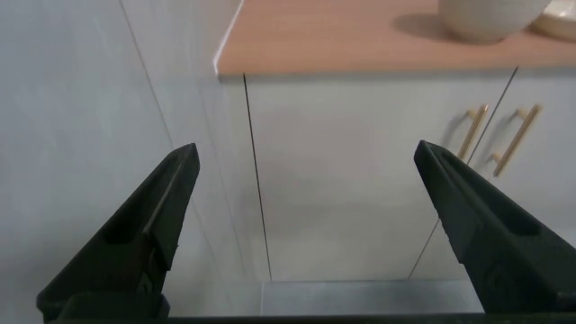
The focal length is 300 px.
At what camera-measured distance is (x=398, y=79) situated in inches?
15.86

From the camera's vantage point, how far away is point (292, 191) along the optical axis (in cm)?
56.3

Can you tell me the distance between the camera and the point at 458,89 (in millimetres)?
419

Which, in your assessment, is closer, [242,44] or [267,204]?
[242,44]

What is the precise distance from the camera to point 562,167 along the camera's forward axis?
552 millimetres

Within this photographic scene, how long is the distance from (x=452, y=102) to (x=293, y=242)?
45.8cm

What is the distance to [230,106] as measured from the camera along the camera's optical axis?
41.9 centimetres

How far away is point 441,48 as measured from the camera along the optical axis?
40.2 centimetres

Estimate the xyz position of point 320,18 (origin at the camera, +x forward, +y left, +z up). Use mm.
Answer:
(515, -54, 260)

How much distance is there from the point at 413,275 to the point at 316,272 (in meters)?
0.303

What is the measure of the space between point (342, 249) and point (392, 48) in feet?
1.667

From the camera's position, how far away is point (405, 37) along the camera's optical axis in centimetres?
43.6

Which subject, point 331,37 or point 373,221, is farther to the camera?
point 373,221

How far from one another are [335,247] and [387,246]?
0.430 ft

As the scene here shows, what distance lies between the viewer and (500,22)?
377 mm

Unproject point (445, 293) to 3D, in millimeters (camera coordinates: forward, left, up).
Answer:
(906, -486, -403)

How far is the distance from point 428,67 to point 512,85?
141 millimetres

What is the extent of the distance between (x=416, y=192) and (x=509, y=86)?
0.242 meters

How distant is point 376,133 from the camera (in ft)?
1.540

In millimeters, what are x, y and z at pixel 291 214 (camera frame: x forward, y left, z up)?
(621, -2, -105)

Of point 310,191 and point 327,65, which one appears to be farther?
point 310,191
